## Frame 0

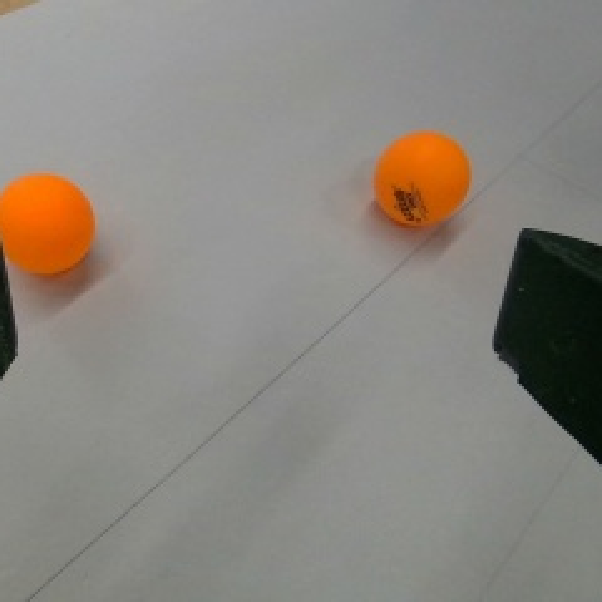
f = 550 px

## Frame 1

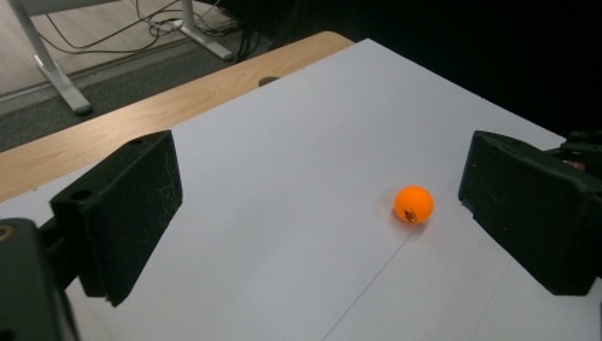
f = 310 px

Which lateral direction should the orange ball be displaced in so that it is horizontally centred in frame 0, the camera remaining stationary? left
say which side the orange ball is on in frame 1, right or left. right
